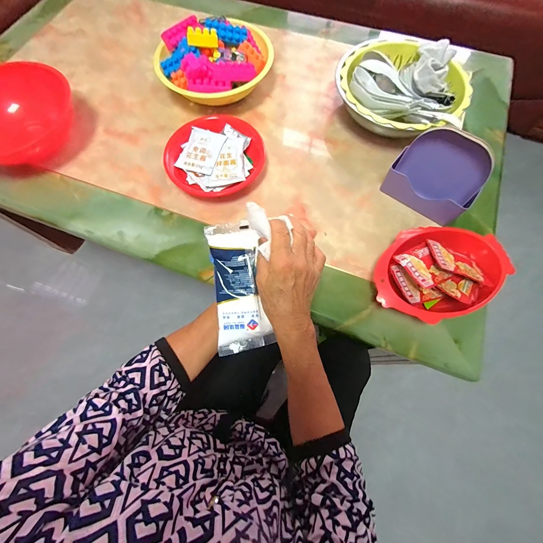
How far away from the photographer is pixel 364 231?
1.593 ft

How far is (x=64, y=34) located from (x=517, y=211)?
1.71 metres

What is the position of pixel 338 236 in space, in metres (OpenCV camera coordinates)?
(0.123, -0.065, 0.485)

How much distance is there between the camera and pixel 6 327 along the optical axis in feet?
3.29

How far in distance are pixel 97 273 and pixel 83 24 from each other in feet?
2.51

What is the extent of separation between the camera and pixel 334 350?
54.9cm

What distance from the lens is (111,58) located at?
66.4 centimetres

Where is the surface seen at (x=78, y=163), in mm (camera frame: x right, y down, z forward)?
(-407, -229, 554)

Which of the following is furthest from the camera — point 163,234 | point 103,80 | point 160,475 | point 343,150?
point 103,80

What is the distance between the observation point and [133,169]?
0.55 metres

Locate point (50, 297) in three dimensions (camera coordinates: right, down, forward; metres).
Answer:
(-0.868, 0.101, 1.032)

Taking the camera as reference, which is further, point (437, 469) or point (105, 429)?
point (437, 469)

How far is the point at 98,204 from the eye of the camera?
0.52 m

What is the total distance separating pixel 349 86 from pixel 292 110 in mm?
133

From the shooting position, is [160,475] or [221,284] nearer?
[160,475]

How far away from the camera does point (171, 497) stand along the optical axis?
222 millimetres

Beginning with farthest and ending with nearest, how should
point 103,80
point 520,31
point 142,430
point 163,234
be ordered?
point 520,31, point 103,80, point 163,234, point 142,430

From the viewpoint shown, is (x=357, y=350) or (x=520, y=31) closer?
(x=357, y=350)

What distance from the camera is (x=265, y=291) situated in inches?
11.85

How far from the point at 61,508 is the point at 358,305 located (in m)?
0.40

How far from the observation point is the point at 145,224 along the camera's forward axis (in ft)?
1.64

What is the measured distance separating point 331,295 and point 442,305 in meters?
0.17

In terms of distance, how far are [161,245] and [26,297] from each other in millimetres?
932
